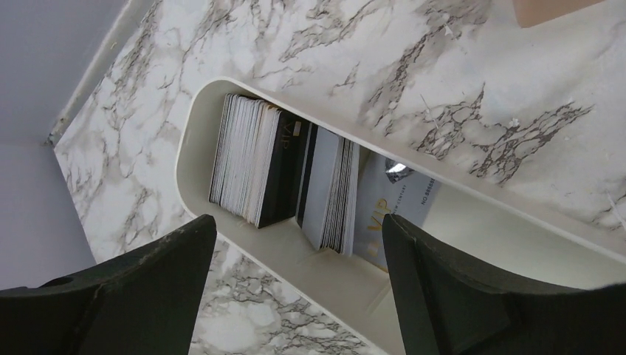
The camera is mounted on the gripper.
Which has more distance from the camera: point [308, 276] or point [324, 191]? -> point [324, 191]
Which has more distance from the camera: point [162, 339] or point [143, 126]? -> point [143, 126]
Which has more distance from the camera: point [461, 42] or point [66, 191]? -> point [66, 191]
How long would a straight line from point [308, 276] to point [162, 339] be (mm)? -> about 118 mm
